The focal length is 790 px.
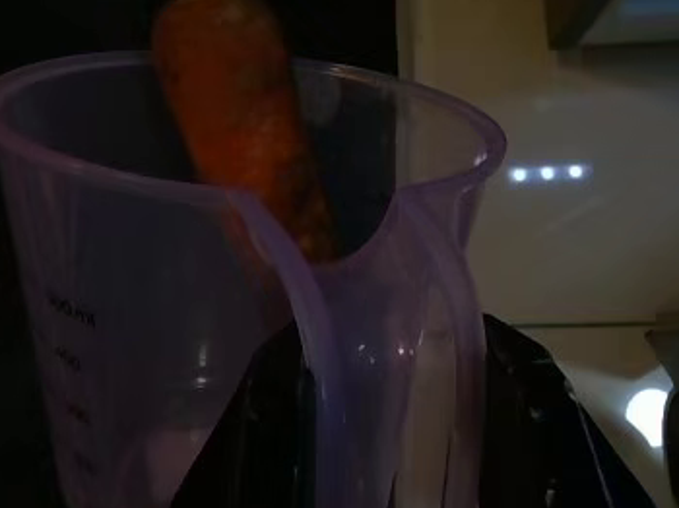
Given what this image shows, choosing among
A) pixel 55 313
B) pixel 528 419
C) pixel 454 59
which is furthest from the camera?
pixel 454 59

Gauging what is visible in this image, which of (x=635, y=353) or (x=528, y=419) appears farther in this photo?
(x=635, y=353)

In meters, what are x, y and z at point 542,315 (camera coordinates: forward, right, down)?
(0.624, 0.161, 0.049)

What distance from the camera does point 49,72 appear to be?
169 mm

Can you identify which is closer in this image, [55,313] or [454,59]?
[55,313]

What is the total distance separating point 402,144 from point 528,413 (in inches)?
4.80

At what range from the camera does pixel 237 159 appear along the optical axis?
0.136 m

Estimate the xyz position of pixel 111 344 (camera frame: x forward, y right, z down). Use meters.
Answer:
(0.143, -0.041, 0.016)

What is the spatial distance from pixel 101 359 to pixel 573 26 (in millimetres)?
546

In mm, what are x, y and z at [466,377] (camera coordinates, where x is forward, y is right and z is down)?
(98, 16, 15)

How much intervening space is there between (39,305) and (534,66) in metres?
0.573

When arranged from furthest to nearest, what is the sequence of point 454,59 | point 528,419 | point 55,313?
point 454,59
point 55,313
point 528,419

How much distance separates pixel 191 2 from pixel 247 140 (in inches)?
1.01

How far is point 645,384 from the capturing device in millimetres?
655

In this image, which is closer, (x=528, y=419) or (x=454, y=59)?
(x=528, y=419)

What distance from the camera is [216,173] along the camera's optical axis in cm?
13.7

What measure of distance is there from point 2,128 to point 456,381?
0.101m

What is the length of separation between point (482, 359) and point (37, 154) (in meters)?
0.086

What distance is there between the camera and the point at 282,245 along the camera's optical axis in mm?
115

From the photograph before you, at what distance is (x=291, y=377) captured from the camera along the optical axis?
88 millimetres

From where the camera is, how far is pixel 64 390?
154 mm

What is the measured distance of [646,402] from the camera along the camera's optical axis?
25.67 inches

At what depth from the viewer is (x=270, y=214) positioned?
0.128 meters
